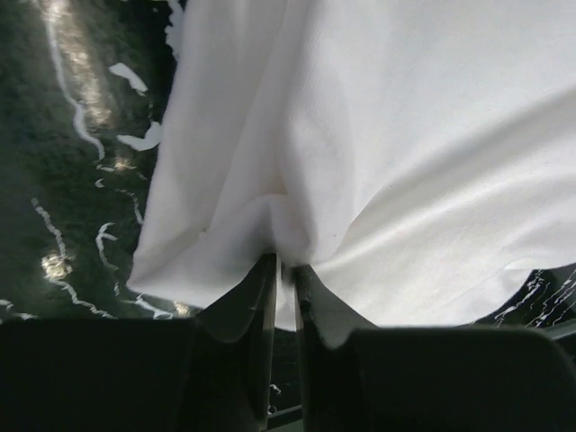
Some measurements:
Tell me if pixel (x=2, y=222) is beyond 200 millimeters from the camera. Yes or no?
No.

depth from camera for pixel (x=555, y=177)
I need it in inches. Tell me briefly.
In this image, the depth of pixel (x=555, y=177) is roughly 5.6 inches.

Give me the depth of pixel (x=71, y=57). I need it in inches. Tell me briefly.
The camera sees pixel (x=71, y=57) at a depth of 3.8 inches.

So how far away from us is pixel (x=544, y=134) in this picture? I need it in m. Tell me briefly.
The depth of pixel (x=544, y=134) is 0.134 meters.

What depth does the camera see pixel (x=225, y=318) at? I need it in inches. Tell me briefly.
The camera is separated from pixel (x=225, y=318) by 3.2 inches.

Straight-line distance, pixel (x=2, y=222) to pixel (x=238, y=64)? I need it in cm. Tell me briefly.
Taking depth into account, pixel (x=2, y=222) and pixel (x=238, y=64) are 10.3 centimeters apart.

